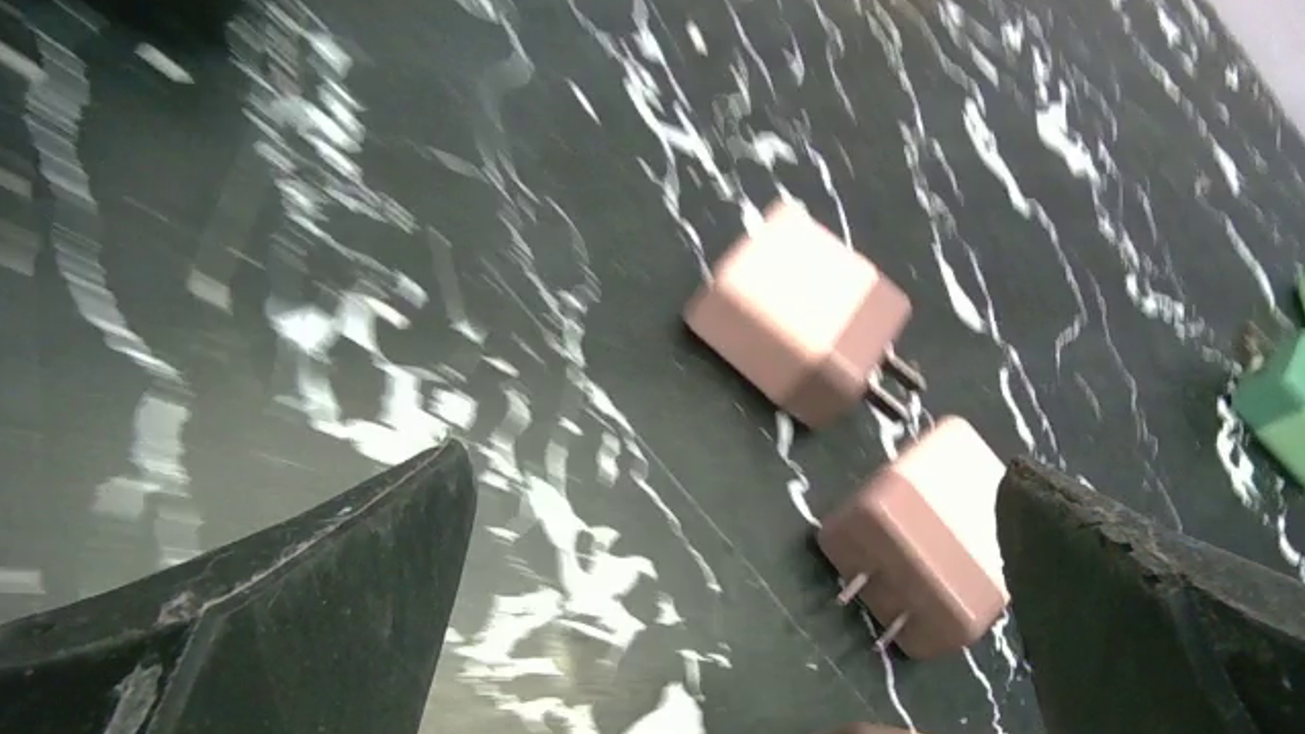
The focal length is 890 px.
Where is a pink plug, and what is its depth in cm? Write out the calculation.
Position in the image: (802, 311)
Edges: (763, 391), (873, 267)
Apparent size = √((873 - 763)² + (391 - 267)²) = 166 px
True size ≈ 4.4 cm
Depth = focal length · true size / apparent size = 890 · 4.4 / 166 = 23.6 cm
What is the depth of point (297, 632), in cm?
9.4
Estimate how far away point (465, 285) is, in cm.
20.7
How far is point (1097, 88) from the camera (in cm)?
42.0
